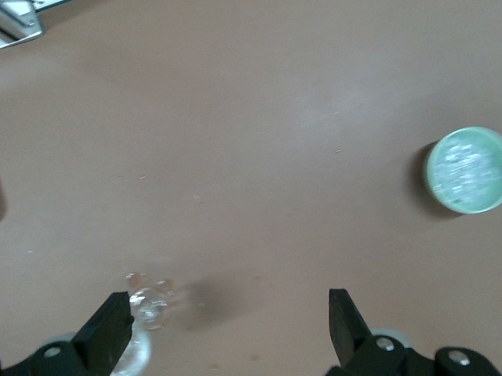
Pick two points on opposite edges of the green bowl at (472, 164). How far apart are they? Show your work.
Actual size ≈ 13.6 cm
Opposite edges: (471, 127), (471, 213)
Size in the image = 213 - 127 = 86 px
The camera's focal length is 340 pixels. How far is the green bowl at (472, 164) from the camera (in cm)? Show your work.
Depth = focal length · actual size / size in the image = 340 · 13.6 / 86 = 53.8 cm
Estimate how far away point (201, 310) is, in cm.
56.6
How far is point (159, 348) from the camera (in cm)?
56.3
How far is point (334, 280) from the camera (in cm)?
57.1
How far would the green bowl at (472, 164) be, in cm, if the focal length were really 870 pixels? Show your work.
Depth = focal length · actual size / size in the image = 870 · 13.6 / 86 = 137.6 cm
